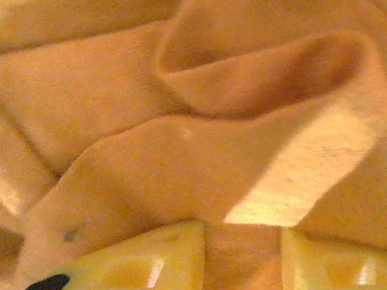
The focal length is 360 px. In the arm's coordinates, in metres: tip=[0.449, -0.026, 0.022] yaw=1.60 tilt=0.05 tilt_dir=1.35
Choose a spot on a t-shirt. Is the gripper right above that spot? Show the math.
T-shirt: pixel (272, 82)
Spot straight below the gripper: (242, 236)
Error right in the image ≈ 0.006 m
Error up in the image ≈ 0.044 m
Image right, in the arm's axes = (cos(yaw), sin(yaw)) = (cos(1.60), sin(1.60)) = (-0.029, 1.000)
Image up, in the arm's axes = (-sin(yaw), cos(yaw)) = (-1.000, -0.029)
Move = error right × image right + error up × image up = 0.006 × (-0.029, 1.000) + 0.044 × (-1.000, -0.029) = (-0.044, 0.005) m
Goal = tip + move = (0.449, -0.026) + (-0.044, 0.005) = (0.405, -0.021) m
Length of the move = √((-0.044)² + 0.005²) = 0.044 m
Lined up (within 0.02 m)? 0.044 ≥ 0.02, so no
